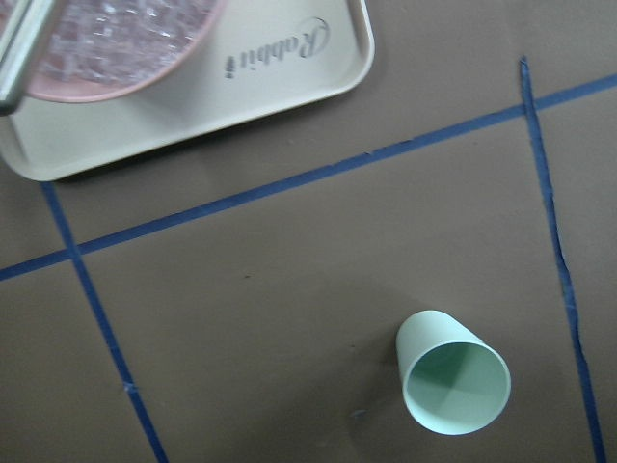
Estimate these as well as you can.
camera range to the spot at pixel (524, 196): 37.9 centimeters.
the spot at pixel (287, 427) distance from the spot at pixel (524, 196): 29.8 centimeters.
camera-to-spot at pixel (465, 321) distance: 40.2 centimeters.
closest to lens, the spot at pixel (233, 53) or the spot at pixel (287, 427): The spot at pixel (233, 53).
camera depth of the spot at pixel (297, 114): 36.7 centimeters.
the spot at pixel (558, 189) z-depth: 37.8 centimeters.
